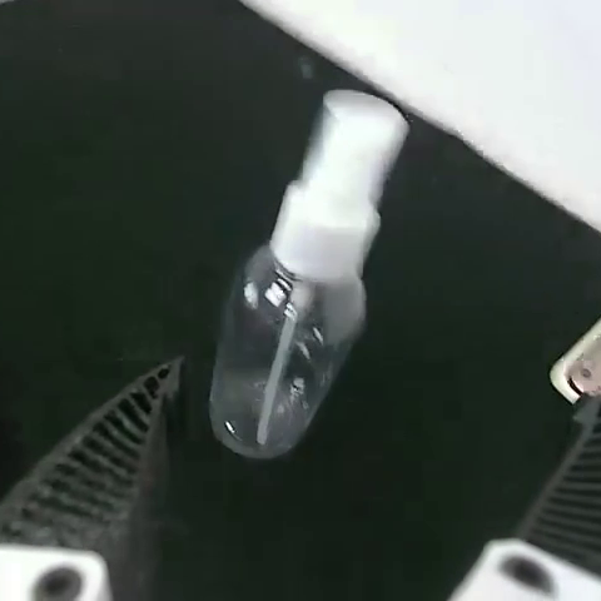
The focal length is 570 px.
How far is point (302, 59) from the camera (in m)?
0.382
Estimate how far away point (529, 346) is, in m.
0.273
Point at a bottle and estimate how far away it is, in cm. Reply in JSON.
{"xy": [294, 313], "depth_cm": 15.2}
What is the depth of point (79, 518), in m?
0.087
